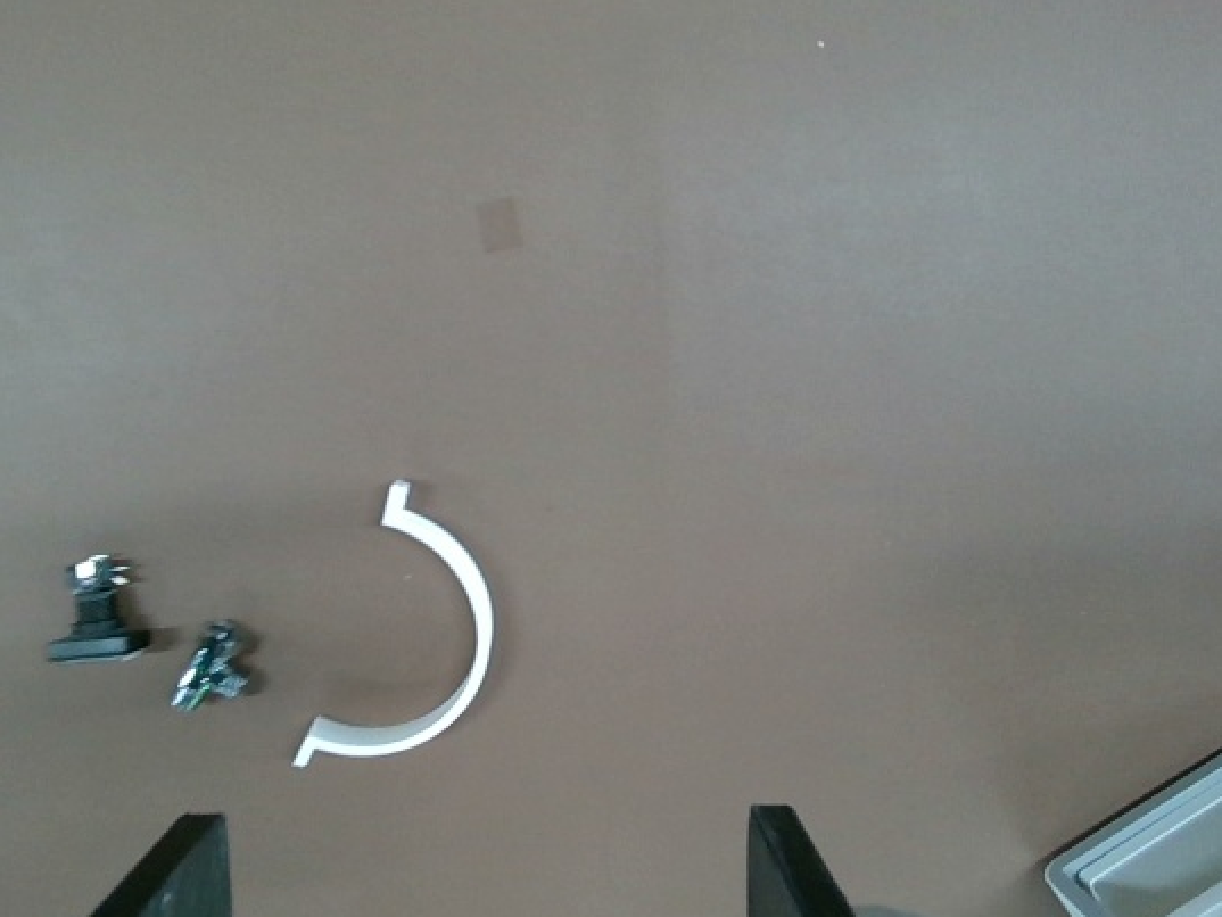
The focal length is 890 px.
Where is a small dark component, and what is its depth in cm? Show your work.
Location: (98, 635)
Opposite edges: (98, 556), (98, 658)
Size in pixels = 658 - 556 = 102 px
Real size: about 6.4 cm
Depth = focal length * real size / size in pixels = 890 * 6.4 / 102 = 55.8 cm
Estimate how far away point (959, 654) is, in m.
0.574
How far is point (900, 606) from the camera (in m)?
0.568
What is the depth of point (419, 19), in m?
0.504
